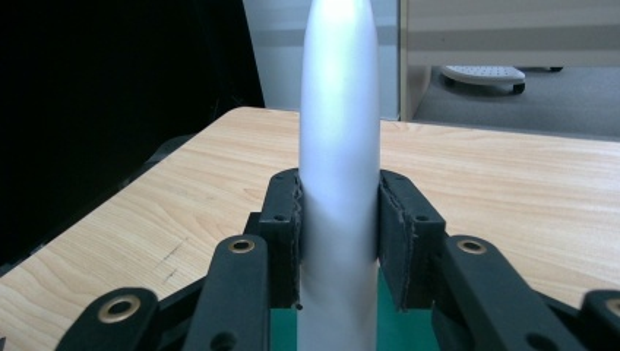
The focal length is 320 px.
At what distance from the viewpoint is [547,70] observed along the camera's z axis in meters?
1.725

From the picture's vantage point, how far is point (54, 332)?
0.249 metres

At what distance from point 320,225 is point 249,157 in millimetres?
330

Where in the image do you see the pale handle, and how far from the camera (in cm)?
[339,182], 8.9 cm

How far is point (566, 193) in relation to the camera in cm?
27.6

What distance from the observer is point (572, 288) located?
210 millimetres

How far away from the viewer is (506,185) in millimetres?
296

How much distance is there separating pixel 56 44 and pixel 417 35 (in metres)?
1.151

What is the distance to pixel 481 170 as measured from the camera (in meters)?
0.318

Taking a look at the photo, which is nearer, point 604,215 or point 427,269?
point 427,269

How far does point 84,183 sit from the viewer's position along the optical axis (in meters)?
0.914

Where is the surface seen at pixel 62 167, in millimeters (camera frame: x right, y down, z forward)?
(-671, -21, 856)

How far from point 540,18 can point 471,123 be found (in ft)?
1.608

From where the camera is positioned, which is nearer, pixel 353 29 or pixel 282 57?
pixel 353 29

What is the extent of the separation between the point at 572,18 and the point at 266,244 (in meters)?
1.364

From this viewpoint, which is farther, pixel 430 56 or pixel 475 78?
pixel 475 78

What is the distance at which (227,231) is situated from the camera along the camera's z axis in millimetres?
307

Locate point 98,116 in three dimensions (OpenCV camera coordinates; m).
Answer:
(-0.614, -0.172, 0.920)
